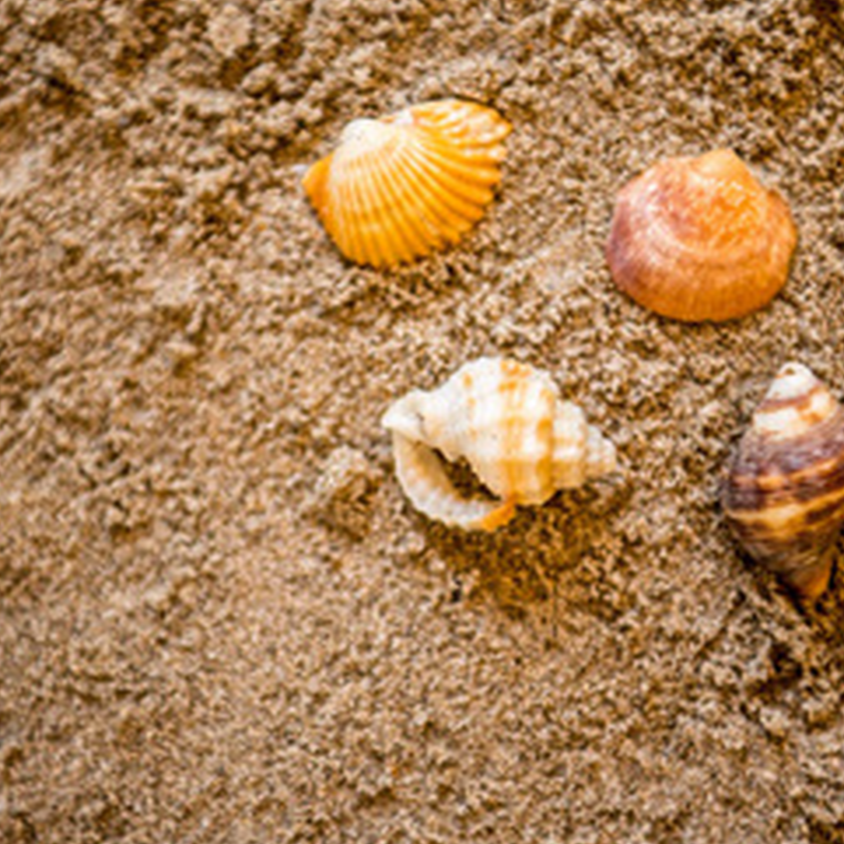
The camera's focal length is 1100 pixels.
Operator: For this image, determine the depth of the seashell at x=796, y=481.
Robot: Close to 14 cm.
Operator: Point x=495, y=173 is how far from the camera?
Robot: 16 cm or so.
Operator: Check if point x=96, y=429 is closer to camera than the white spotted shell at x=492, y=443.
Robot: Nope
Operator: the depth at the orange scallop shell at x=407, y=180?
Robot: It's roughly 15 cm from the lens.
